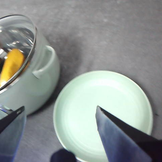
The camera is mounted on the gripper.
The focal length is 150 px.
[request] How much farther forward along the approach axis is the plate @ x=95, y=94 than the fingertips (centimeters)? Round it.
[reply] Approximately 21 centimeters.
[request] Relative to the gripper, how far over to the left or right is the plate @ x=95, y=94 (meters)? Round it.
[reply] Right 0.08 meters.
